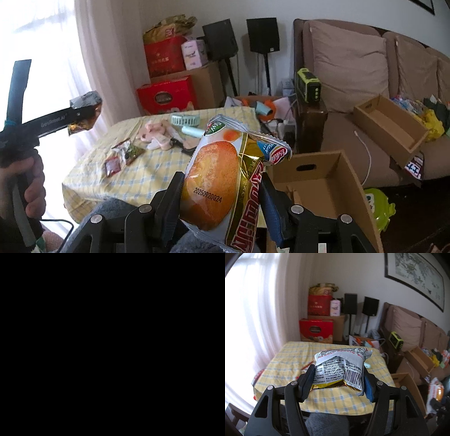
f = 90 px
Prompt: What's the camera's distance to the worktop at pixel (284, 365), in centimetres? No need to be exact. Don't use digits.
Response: Thirty-five centimetres.

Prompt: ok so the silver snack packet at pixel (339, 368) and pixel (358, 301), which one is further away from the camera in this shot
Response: Pixel (358, 301).

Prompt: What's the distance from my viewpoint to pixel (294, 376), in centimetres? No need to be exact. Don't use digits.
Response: Thirty-one centimetres.

